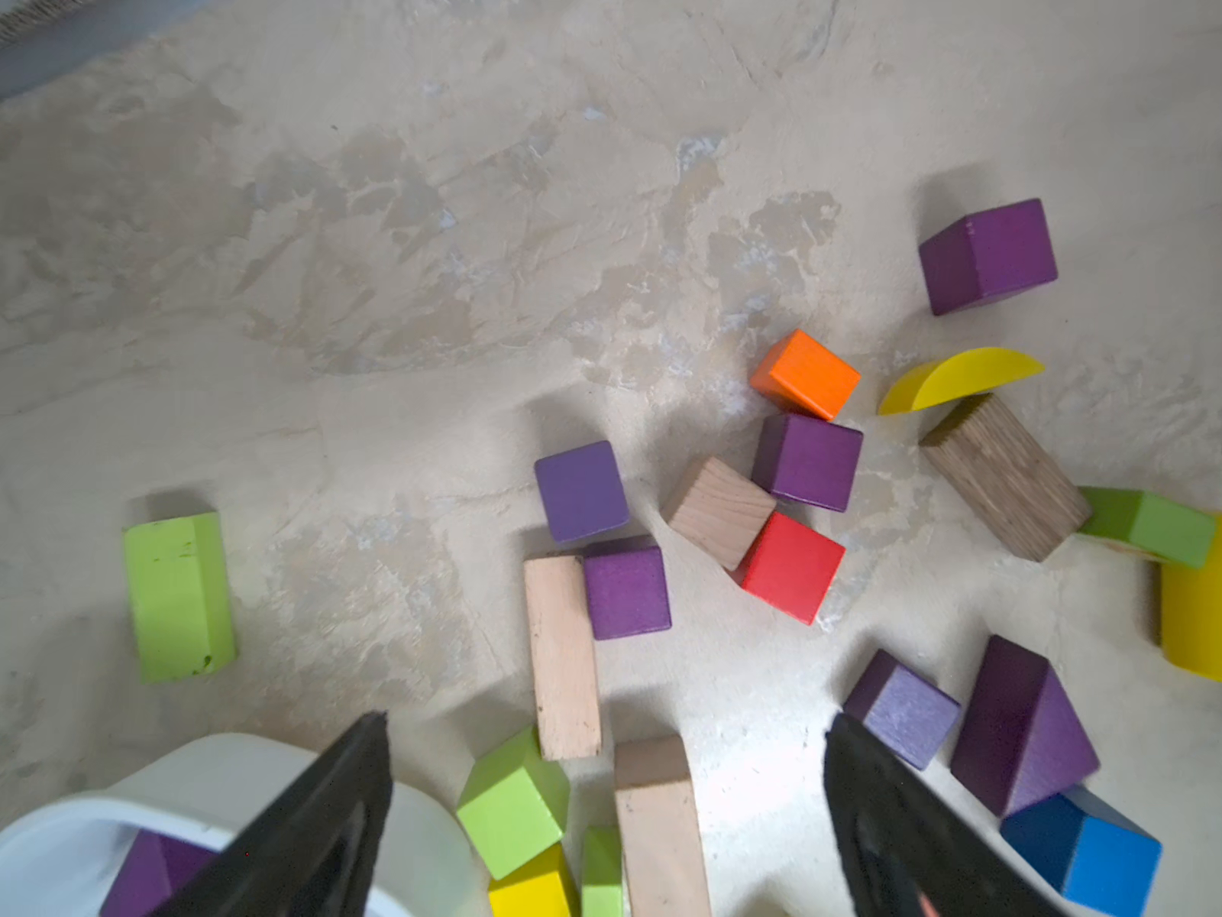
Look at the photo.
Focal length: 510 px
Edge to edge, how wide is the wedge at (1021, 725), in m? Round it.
0.05 m

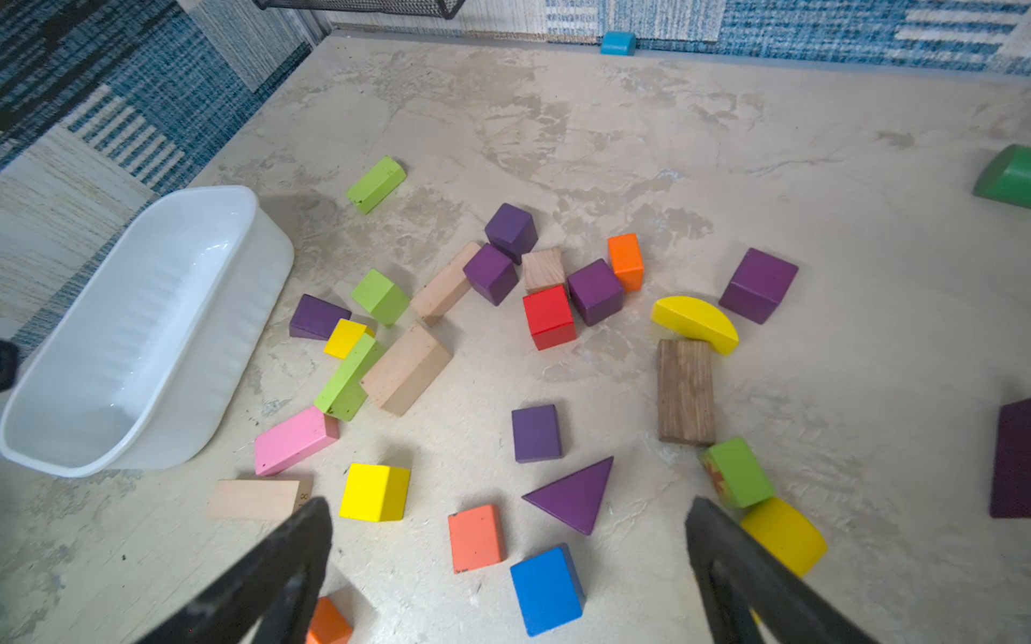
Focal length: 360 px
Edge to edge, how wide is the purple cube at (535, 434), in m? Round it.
0.03 m

